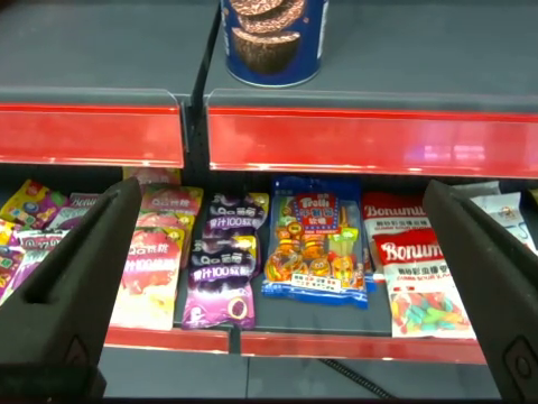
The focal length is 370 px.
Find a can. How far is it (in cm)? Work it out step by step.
Location: (274, 28)
Endpoints: (225, 43), (322, 43)
Apparent span = 322 - 225 = 97 px
Physical span ≈ 5.9 cm
Depth = focal length × physical span / apparent span = 370 × 5.9 / 97 = 22.5 cm
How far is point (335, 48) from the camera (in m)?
0.261
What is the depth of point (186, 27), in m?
0.288
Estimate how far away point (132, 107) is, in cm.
23.3
